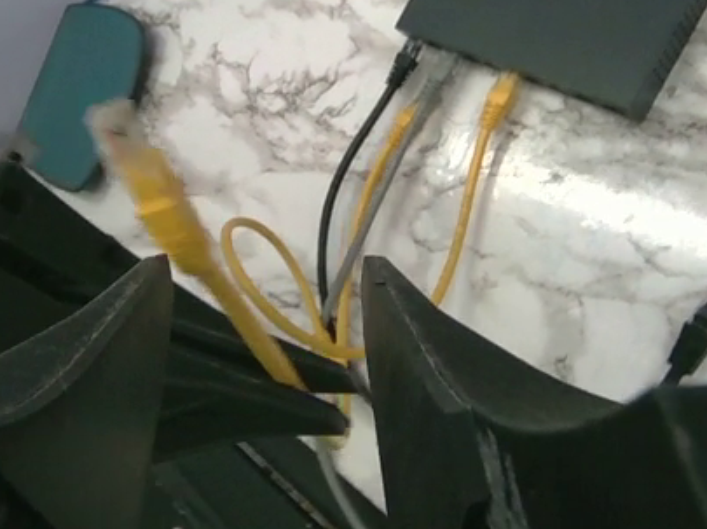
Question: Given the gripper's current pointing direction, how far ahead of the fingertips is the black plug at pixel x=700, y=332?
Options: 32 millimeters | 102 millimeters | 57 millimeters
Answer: 57 millimeters

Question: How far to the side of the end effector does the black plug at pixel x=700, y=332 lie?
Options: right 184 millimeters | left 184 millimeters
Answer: right 184 millimeters

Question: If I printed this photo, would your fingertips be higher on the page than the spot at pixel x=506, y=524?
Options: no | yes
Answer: yes

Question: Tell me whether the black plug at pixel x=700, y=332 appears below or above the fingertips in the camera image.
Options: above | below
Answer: below

